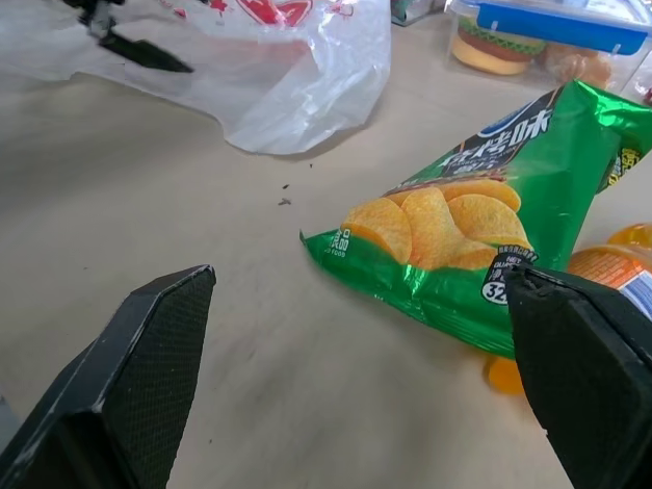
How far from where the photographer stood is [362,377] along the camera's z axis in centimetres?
17.4

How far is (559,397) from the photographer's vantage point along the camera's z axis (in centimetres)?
7.4

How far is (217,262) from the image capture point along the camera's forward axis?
8.42 inches

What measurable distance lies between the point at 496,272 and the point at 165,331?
0.413 feet

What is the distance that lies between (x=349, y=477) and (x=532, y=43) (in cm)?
44.3

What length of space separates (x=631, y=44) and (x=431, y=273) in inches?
15.02

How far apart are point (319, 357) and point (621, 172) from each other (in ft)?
0.599

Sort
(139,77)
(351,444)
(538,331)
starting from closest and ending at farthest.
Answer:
(538,331)
(351,444)
(139,77)

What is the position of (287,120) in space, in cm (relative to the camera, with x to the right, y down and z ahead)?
(-2.8, -9.2, 30.2)

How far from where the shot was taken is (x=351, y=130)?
0.302m

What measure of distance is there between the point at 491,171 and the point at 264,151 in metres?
0.152

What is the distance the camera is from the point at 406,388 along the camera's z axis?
17.1cm

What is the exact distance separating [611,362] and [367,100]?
28.7 centimetres

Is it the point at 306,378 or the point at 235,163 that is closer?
the point at 306,378

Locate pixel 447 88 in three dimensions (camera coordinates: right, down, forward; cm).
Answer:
(11.0, -14.1, 37.2)

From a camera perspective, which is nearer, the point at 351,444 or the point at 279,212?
the point at 351,444

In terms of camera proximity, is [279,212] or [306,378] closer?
[306,378]

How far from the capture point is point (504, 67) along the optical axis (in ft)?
1.364

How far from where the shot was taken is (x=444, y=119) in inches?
12.85

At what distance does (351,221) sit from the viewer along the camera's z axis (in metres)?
0.211

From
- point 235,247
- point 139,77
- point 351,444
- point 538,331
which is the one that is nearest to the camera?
point 538,331

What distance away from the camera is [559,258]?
0.513 feet

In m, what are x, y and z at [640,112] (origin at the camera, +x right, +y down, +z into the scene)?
(0.146, -0.061, 0.191)
